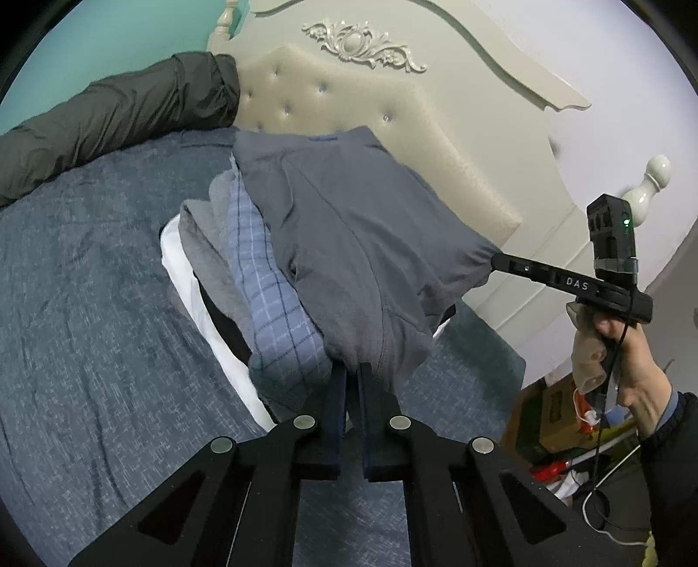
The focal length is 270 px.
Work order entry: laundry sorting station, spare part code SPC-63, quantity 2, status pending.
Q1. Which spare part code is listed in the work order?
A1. SPC-63

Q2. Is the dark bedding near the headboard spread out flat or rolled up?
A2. It is rolled up into a long bundle.

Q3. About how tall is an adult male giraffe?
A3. About 5 to 5.5 metres

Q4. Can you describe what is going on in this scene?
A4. A black two-fingered gripper is reaching toward a pile of clothes on a bed with a dark blue-grey cover and an ornate cream headboard. On the right, a person's hand holds another black device whose tip meets the edge of a grey garment. Some boxes and cables are visible on the floor beside the bed.

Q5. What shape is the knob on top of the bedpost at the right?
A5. Rounded, like a small ball

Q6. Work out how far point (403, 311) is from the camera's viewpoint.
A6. 15.0 cm

